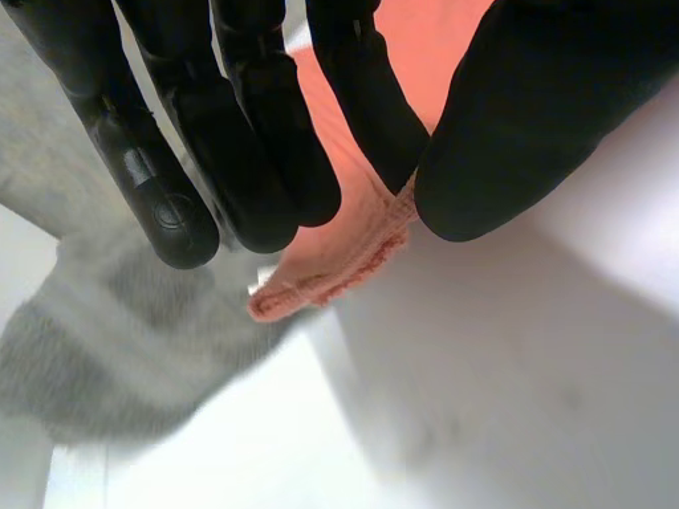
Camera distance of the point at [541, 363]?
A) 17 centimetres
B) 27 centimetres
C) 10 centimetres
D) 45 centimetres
A
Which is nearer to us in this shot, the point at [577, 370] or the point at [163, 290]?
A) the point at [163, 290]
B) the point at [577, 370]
B
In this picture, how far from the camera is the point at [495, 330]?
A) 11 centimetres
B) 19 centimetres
B
